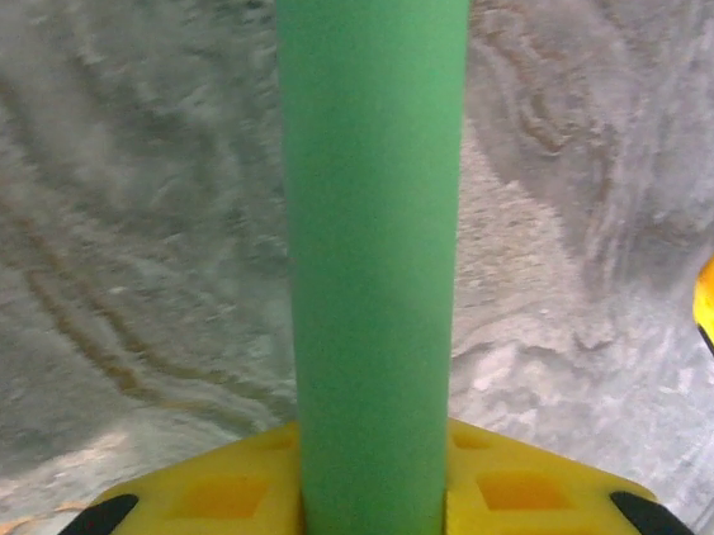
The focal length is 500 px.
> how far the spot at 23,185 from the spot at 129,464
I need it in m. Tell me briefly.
Straight line: 0.058 meters.
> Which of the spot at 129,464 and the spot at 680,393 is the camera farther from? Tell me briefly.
The spot at 680,393.
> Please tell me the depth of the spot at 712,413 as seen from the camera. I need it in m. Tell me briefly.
I'd estimate 0.407 meters.
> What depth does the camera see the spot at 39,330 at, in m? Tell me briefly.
Approximately 0.084 meters.
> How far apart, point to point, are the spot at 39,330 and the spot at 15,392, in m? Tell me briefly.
Estimated: 0.011 meters.
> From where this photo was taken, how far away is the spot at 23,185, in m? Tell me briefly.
I'd say 0.077 meters.
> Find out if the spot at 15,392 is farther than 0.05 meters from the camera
Yes
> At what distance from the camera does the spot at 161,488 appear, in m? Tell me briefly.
The spot at 161,488 sits about 0.066 meters away.
